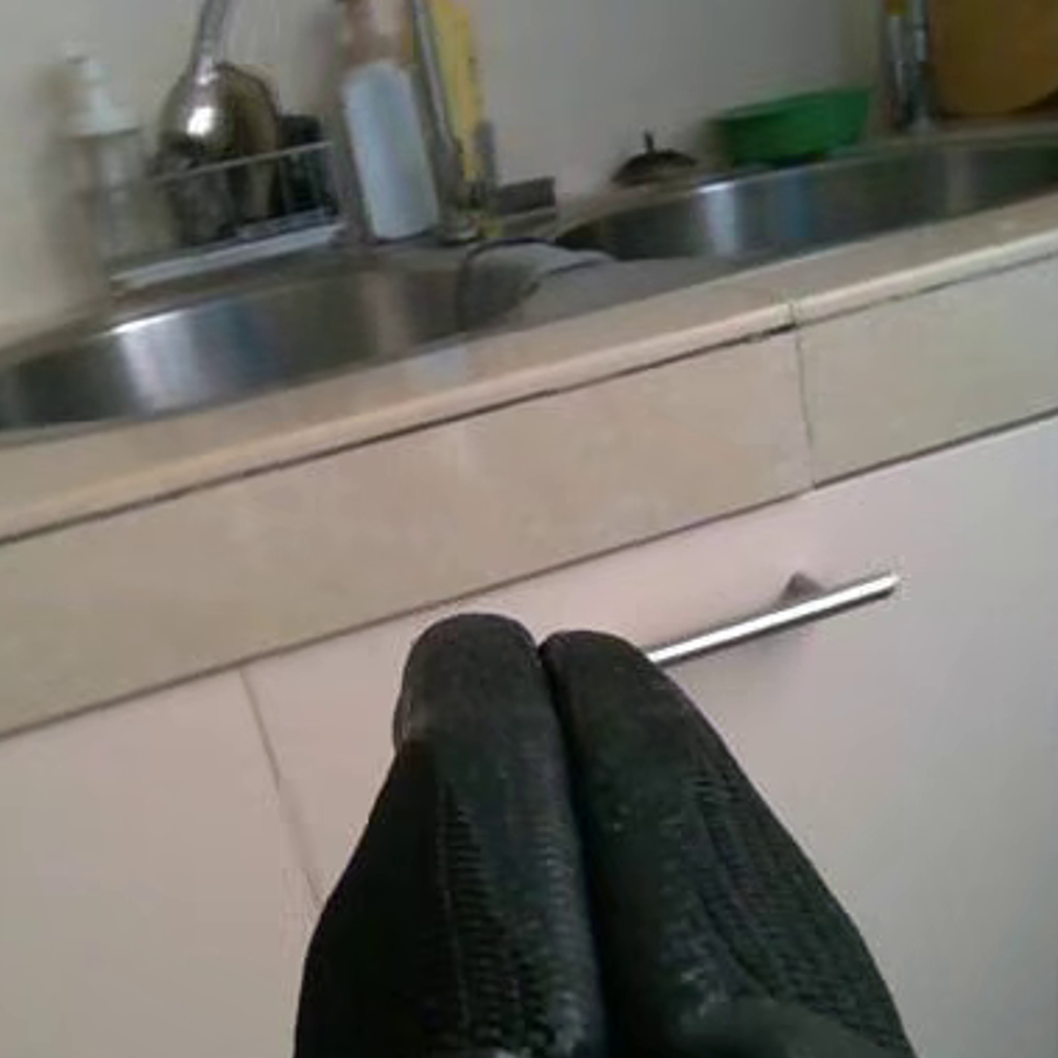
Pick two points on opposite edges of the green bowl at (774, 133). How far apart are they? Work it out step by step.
True size ≈ 12.7 cm
Opposite edges: (710, 146), (869, 114)
Size in the image = √((869 − 710)² + (146 − 114)²) = 162 px
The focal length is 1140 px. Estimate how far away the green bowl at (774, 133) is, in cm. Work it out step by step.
Depth = focal length × true size ÷ size in the image = 1140 × 12.7 ÷ 162 = 89.4 cm
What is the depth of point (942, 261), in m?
0.461
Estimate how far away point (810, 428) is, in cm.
46.0
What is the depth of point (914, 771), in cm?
54.6
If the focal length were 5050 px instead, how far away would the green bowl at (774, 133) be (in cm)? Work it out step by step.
Depth = focal length × true size ÷ size in the image = 5050 × 12.7 ÷ 162 = 395.9 cm
